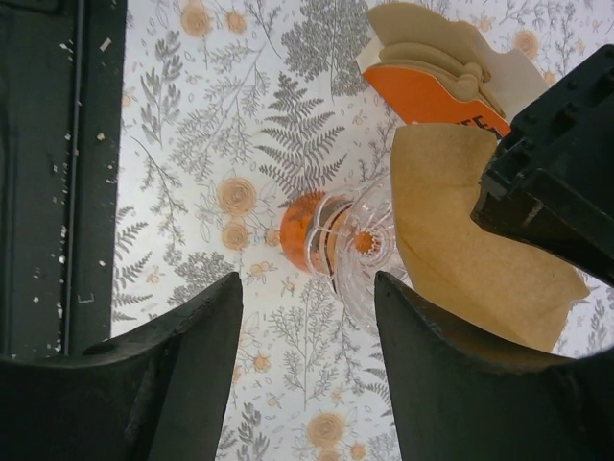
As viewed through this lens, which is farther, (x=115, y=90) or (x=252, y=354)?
(x=252, y=354)

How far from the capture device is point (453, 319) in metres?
0.095

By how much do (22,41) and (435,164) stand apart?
14.46 inches

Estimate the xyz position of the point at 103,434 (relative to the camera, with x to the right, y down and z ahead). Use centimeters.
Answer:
(-3.2, 3.1, 5.7)

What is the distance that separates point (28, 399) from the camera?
0.140ft

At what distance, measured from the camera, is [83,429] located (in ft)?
0.173

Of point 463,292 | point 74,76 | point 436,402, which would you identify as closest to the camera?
point 436,402

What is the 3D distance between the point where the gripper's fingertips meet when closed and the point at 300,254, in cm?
22.7

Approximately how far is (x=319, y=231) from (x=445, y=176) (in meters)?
0.117

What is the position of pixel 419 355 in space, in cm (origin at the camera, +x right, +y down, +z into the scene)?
(2.6, 2.9, 8.9)

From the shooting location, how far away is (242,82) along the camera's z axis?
382mm

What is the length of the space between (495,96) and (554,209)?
0.266m

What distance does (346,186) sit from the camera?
42.3cm

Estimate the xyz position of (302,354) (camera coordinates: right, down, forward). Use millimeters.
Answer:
(-9, 136, 426)

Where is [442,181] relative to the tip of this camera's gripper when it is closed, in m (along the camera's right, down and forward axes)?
(0.069, -0.047, 0.041)

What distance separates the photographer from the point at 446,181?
0.190 metres

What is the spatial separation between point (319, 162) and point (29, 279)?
30.4cm

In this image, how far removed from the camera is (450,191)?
0.622ft

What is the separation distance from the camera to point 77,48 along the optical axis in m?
0.341

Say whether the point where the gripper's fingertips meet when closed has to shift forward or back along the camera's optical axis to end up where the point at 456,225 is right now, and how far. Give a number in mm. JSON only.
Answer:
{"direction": "forward", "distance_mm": 37}

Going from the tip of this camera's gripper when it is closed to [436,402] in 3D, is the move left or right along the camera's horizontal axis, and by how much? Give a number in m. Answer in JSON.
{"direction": "right", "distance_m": 0.028}

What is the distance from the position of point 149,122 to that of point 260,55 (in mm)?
131

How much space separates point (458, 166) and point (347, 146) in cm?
24.0

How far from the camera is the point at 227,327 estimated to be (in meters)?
0.124

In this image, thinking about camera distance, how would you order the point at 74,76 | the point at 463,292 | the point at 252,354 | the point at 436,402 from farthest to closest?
the point at 252,354, the point at 74,76, the point at 463,292, the point at 436,402

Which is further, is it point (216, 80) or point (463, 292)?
point (216, 80)

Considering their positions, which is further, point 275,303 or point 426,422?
point 275,303
